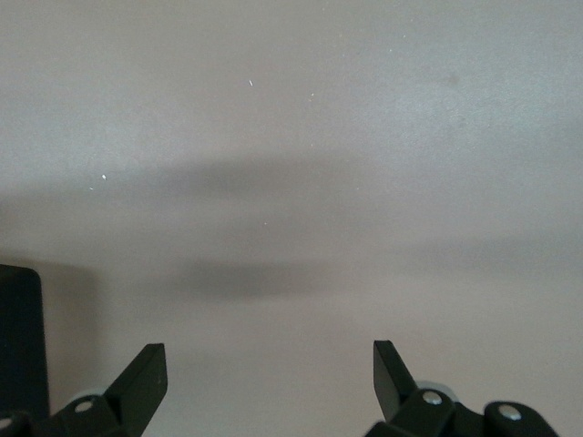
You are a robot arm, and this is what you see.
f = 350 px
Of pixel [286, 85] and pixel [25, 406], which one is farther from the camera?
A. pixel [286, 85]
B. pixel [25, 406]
B.
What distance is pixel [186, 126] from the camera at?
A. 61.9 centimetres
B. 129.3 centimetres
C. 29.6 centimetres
C.
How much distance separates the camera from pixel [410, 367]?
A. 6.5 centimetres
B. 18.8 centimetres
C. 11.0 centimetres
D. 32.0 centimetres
D.
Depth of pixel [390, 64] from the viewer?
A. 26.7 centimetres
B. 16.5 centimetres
A.
